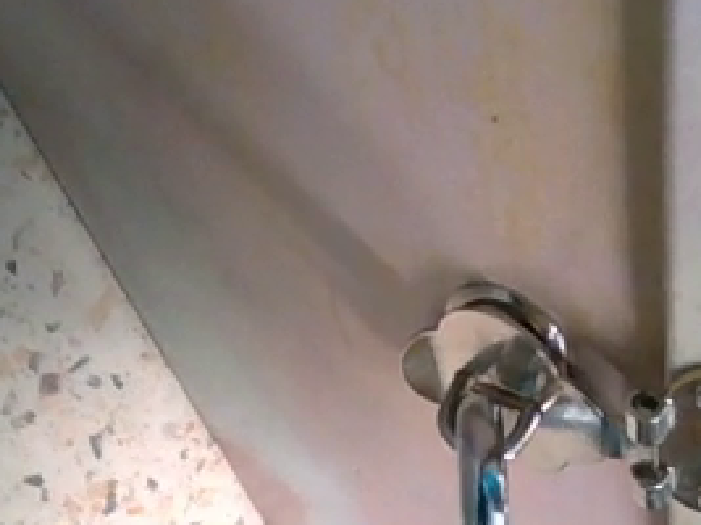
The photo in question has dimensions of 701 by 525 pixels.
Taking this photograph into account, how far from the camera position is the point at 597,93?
0.219ft

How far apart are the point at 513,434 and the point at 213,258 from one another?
3.9cm

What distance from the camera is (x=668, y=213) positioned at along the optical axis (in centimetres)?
7.0

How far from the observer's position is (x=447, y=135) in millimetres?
77

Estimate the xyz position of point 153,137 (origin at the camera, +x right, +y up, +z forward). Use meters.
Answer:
(-0.018, 0.012, 0.099)

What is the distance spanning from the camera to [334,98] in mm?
81

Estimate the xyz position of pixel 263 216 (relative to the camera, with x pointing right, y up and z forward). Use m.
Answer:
(-0.008, 0.004, 0.098)

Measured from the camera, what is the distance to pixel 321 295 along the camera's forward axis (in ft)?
0.34

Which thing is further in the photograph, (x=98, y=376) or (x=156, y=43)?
(x=98, y=376)

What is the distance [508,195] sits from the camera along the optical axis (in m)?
0.08

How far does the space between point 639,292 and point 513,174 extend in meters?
0.01

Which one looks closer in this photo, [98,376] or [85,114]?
[85,114]

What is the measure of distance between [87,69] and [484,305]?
0.04 metres

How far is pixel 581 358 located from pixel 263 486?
8.0 cm

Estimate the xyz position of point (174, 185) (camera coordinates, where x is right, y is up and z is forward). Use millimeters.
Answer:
(-17, 7, 103)

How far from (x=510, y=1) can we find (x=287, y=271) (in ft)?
0.15

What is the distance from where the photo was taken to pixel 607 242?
76 millimetres

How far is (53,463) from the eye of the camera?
0.12 metres

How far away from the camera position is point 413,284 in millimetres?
93
